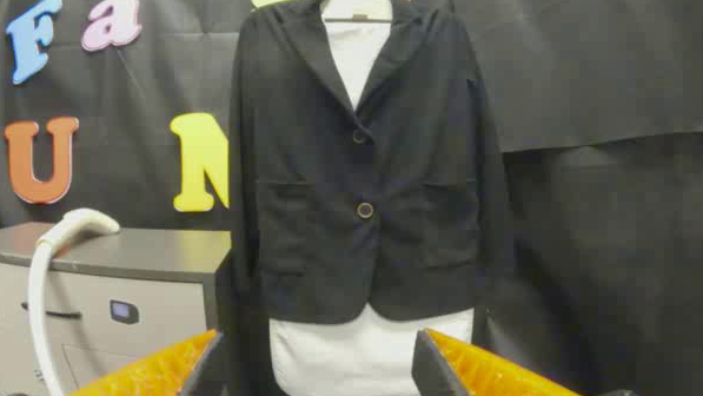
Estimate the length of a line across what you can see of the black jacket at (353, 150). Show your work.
Physical size ≈ 44.5 cm
Edge pixels: (229, 157), (497, 142)
Size in the image = √((497 - 229)² + (157 - 142)²) = 268 px
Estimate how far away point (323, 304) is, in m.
0.55
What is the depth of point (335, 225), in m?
0.55
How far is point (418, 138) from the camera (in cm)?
56.4
